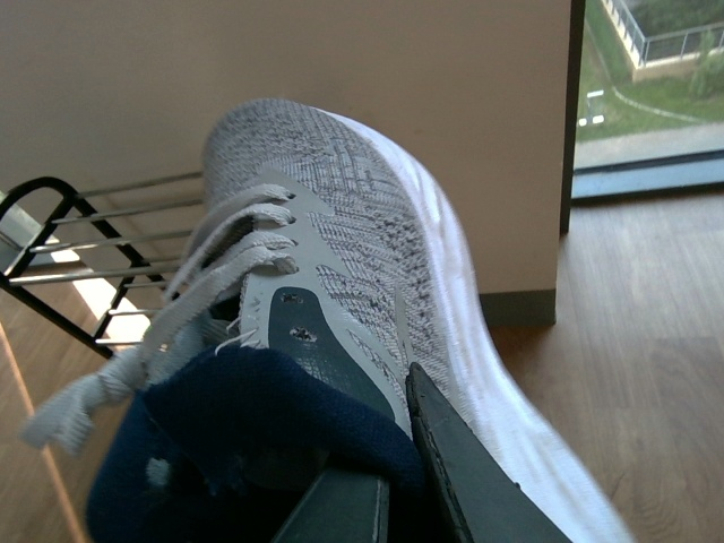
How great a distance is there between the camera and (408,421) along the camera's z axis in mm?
82

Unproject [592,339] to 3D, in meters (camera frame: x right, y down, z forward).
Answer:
(0.419, 0.115, 0.816)

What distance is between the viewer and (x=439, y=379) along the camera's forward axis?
0.127m

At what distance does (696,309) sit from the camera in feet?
2.611

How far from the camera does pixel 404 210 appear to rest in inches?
6.16

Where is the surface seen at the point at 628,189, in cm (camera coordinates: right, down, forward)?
(56.7, -18.6, 95.2)

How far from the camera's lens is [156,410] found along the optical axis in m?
0.078

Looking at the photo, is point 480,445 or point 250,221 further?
point 250,221

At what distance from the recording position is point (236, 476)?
81 millimetres

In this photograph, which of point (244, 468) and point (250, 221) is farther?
point (250, 221)

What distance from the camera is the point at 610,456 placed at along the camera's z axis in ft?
2.277

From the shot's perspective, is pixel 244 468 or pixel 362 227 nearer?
pixel 244 468

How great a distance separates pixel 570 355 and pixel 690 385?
7.17 inches

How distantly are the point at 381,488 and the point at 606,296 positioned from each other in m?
0.921

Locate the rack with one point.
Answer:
[68,242]

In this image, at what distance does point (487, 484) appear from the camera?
0.064 m

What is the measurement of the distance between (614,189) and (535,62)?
61.6 centimetres
